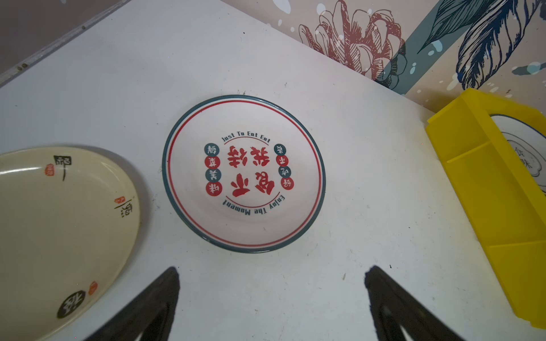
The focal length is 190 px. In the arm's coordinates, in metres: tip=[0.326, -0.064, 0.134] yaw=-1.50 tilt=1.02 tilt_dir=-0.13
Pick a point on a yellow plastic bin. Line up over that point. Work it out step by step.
Yellow plastic bin: pixel (495, 194)
Where the gripper would land: (231, 280)
Gap right in the image ≈ 0.406 m
Gap up in the image ≈ 0.112 m
Image right, in the arm's axes = (cos(yaw), sin(yaw)) = (cos(-1.50), sin(-1.50)) = (0.071, -0.997)
Image up, in the arm's axes = (-sin(yaw), cos(yaw)) = (0.997, 0.071)
Move = gap right * image right + gap up * image up = 0.406 * (0.071, -0.997) + 0.112 * (0.997, 0.071) = (0.140, -0.397) m
Goal = tip + move = (0.326, -0.064) + (0.140, -0.397) = (0.466, -0.461) m
Distance to move = sqrt(0.140^2 + (-0.397)^2) = 0.421 m
Lined up already (within 0.02 m)? 0.421 >= 0.02, so no
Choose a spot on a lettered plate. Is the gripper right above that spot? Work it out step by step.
Lettered plate: pixel (243, 167)
Where the gripper would land: (231, 280)
Gap right in the image ≈ 0.003 m
Gap up in the image ≈ 0.120 m
Image right, in the arm's axes = (cos(yaw), sin(yaw)) = (cos(-1.50), sin(-1.50)) = (0.071, -0.997)
Image up, in the arm's axes = (-sin(yaw), cos(yaw)) = (0.997, 0.071)
Move = gap right * image right + gap up * image up = 0.003 * (0.071, -0.997) + 0.120 * (0.997, 0.071) = (0.120, 0.006) m
Goal = tip + move = (0.326, -0.064) + (0.120, 0.006) = (0.446, -0.058) m
Distance to move = sqrt(0.120^2 + 0.006^2) = 0.120 m
Lined up (within 0.02 m)? 0.120 >= 0.02, so no
